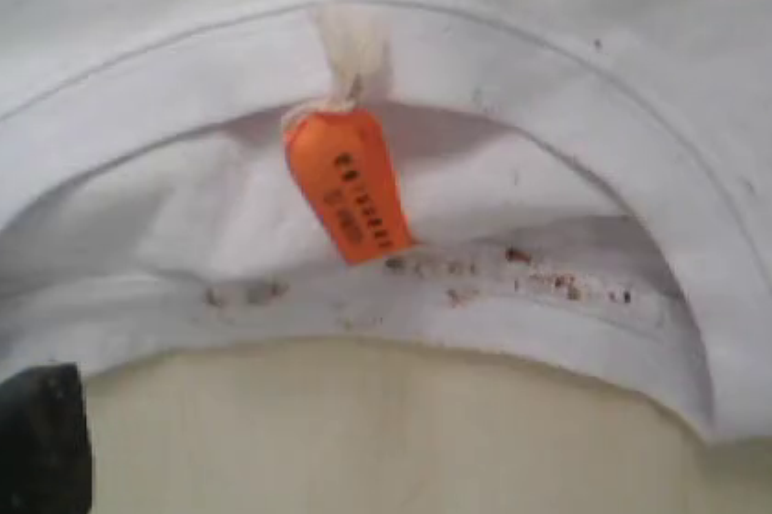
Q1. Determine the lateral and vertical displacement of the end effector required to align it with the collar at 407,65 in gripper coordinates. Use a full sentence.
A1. The gripper should go 0.008 metres to the left and 0.029 metres up.

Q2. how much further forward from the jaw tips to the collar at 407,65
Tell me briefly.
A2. 0.088 metres.

